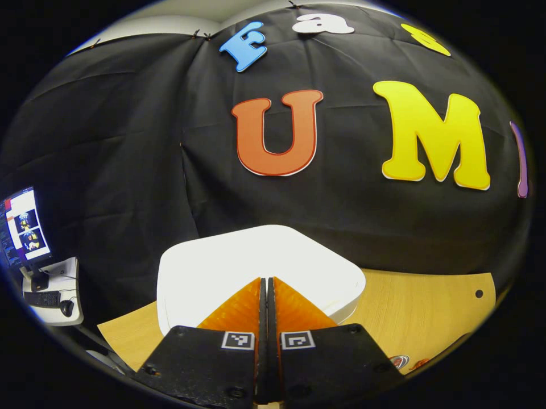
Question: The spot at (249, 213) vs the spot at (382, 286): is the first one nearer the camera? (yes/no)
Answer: No.

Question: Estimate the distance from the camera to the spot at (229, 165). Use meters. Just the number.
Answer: 0.607

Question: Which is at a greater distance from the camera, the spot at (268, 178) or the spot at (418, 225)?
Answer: spot at (268, 178)

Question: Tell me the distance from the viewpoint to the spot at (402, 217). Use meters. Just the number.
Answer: 0.382

